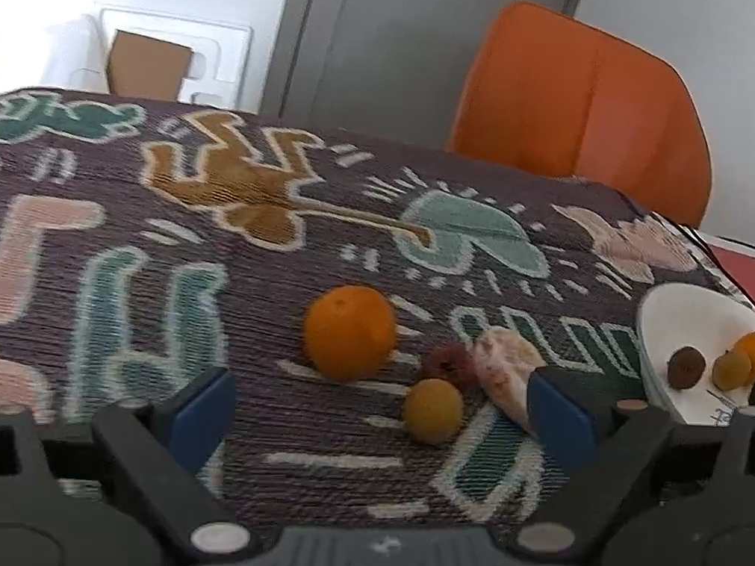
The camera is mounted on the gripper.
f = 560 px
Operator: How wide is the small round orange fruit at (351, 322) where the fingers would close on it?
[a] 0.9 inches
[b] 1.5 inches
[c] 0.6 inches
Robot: b
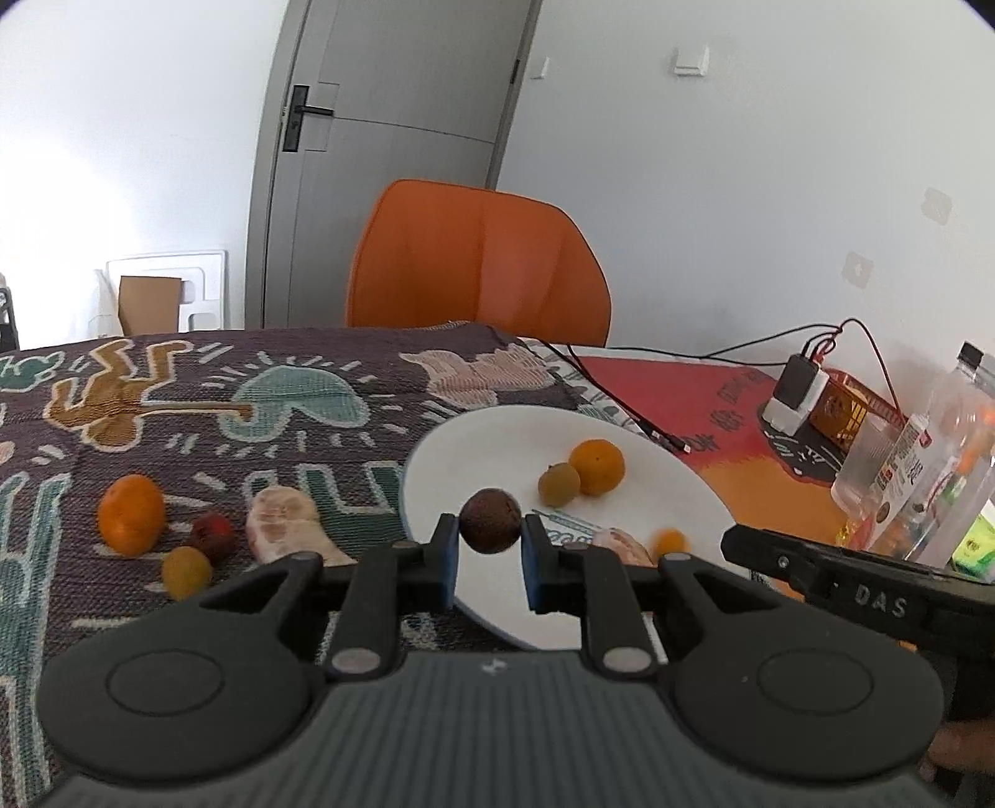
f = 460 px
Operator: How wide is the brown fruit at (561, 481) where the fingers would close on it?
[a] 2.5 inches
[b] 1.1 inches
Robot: b
